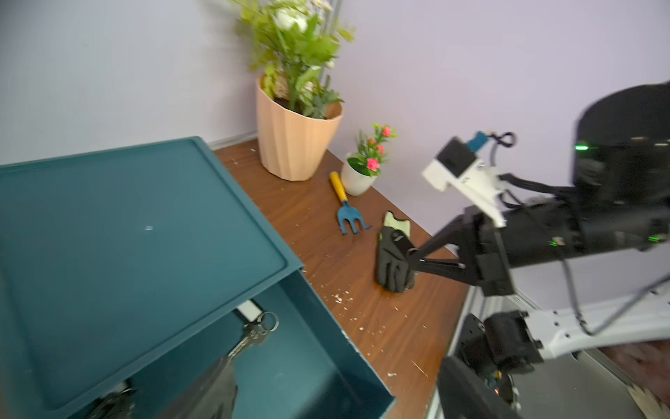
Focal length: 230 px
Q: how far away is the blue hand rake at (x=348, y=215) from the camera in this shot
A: 61.2 cm
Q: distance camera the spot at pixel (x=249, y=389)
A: 21.5 cm
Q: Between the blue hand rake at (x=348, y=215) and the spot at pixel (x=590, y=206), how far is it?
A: 45.9 cm
